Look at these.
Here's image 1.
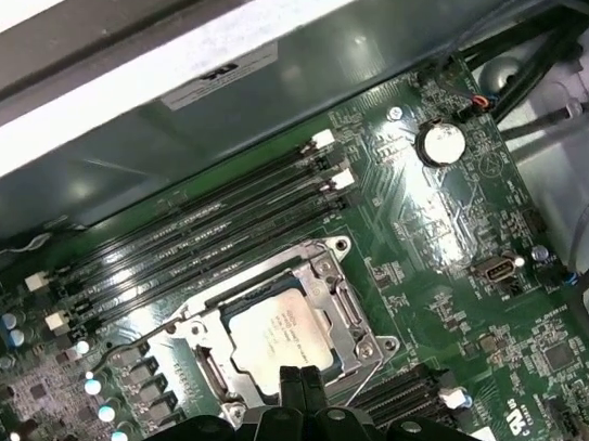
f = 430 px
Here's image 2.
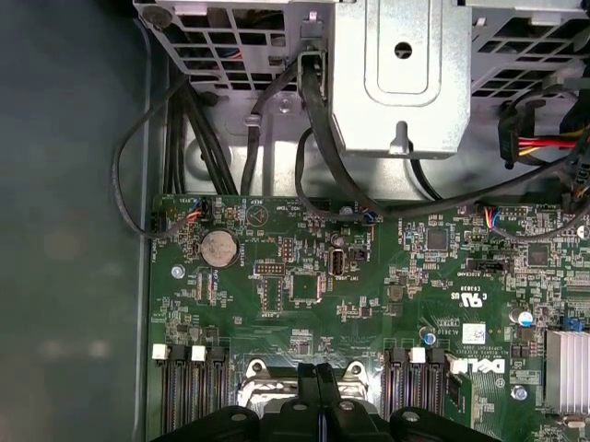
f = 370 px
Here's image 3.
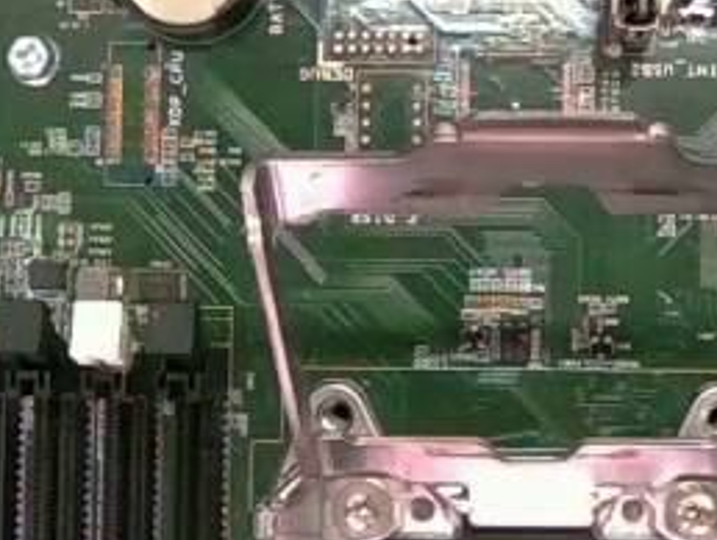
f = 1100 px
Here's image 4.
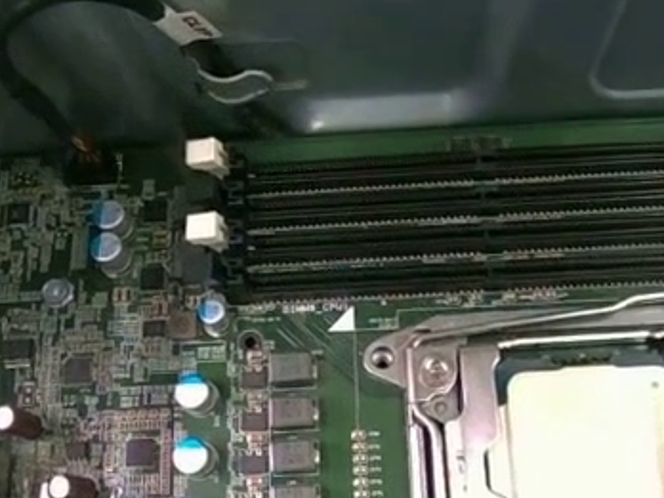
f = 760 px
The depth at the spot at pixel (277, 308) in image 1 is 205 mm.
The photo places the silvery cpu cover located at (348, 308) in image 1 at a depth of 209 mm.
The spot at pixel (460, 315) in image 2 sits 206 mm from the camera.
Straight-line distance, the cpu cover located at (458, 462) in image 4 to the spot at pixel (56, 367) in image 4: 101 mm.
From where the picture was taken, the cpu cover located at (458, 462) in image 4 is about 165 mm away.
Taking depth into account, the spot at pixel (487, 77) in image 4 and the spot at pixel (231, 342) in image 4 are 91 mm apart.
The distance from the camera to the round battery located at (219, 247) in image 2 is 201 mm.
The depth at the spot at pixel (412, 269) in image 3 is 162 mm.
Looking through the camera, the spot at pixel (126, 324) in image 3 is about 151 mm away.
